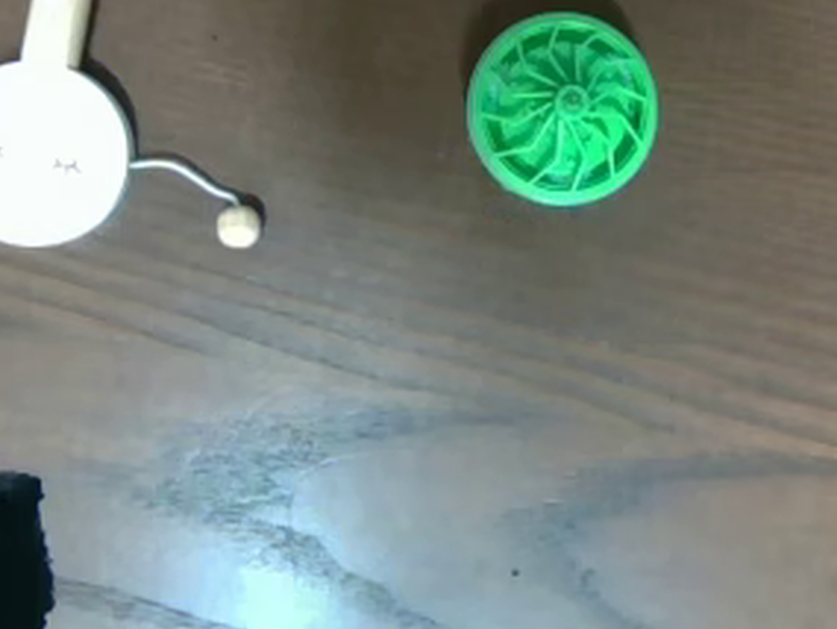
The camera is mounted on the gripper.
> Suppose the green spiral disc moved straight down the image without any sideways drift. Would it end up in the right half of the frame? Format: JSON
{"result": "yes"}
> Suppose another picture is butted against this photo's left edge. Is the green spiral disc nearer that shared border than the opposite edge? Format: JSON
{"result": "no"}
